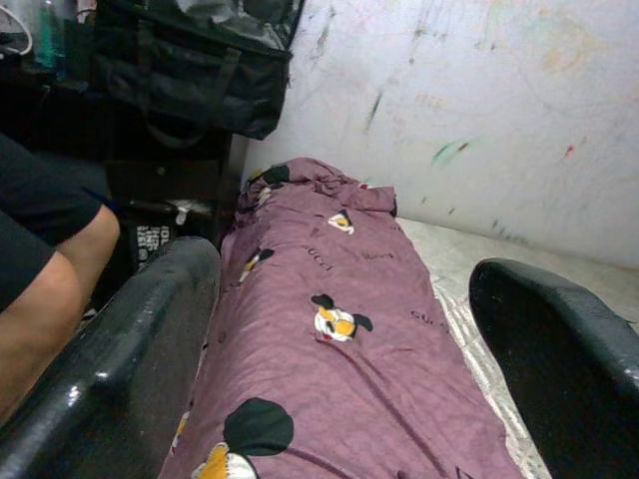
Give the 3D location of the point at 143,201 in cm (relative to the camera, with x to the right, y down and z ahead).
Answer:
(-46.4, -9.4, 104.4)

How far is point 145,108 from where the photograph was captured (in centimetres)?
89.3

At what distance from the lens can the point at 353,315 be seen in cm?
78.9

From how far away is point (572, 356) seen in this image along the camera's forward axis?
6.5 centimetres

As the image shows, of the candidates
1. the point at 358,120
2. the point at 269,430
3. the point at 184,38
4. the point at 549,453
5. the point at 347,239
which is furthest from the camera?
the point at 358,120

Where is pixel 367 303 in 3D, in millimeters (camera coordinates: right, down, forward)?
(93, 137, 838)

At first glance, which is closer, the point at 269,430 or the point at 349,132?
the point at 269,430

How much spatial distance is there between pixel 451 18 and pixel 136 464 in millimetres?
1430

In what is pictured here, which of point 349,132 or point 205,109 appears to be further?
point 349,132

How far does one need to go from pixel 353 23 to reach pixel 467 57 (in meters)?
0.38

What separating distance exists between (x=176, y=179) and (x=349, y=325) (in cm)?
58.8

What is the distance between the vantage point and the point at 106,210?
0.79m

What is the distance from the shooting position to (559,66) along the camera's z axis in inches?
51.29

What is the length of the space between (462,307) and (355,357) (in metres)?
0.41

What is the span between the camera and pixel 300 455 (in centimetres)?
48.4

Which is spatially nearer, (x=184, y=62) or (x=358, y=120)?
(x=184, y=62)

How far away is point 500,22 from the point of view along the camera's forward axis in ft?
4.08

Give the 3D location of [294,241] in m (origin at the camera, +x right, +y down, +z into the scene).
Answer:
(-0.070, 0.011, 0.990)

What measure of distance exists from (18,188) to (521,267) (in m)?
0.79

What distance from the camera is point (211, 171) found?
40.19 inches

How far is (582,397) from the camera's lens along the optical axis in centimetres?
6.3

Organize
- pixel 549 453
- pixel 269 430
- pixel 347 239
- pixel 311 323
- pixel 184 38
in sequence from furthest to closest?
pixel 347 239
pixel 184 38
pixel 311 323
pixel 269 430
pixel 549 453

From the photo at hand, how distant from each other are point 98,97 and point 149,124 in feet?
0.50
